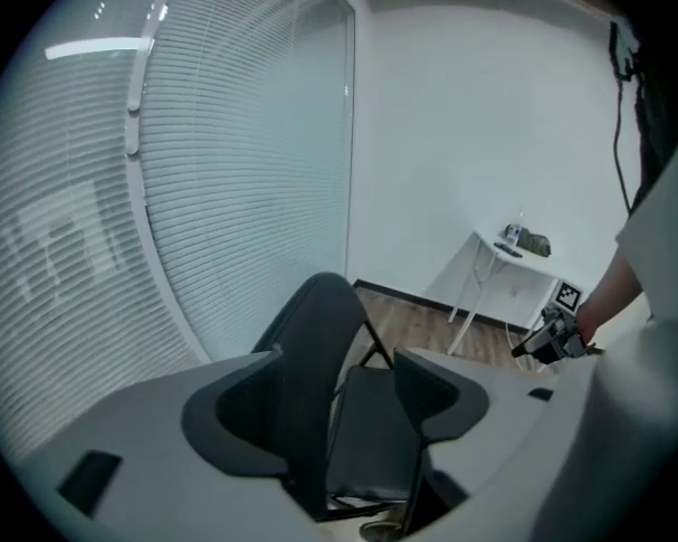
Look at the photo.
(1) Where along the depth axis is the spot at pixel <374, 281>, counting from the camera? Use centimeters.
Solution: About 159.7 centimeters.
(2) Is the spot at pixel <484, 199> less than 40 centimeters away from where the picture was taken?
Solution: No.
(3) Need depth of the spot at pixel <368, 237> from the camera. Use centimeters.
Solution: About 142.8 centimeters.
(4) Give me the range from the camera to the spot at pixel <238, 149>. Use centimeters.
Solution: About 44.9 centimeters.
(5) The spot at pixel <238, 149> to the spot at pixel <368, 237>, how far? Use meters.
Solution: About 1.151 meters.
